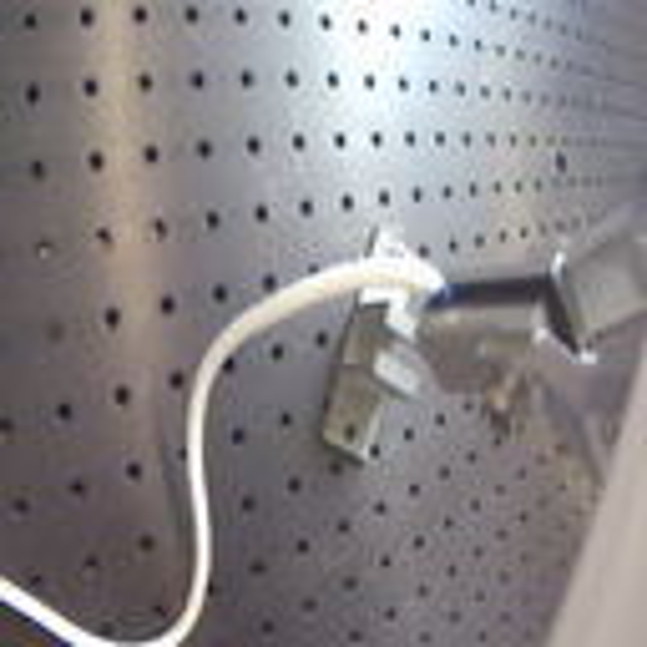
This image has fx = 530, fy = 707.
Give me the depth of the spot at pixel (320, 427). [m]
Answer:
0.260 meters
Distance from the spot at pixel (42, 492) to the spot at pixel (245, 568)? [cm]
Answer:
9.6 centimeters
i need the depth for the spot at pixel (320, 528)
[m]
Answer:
0.259 meters
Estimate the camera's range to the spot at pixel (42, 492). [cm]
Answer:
18.8 centimeters
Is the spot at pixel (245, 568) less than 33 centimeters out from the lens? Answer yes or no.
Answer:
yes
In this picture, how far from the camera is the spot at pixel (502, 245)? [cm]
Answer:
33.9 centimeters
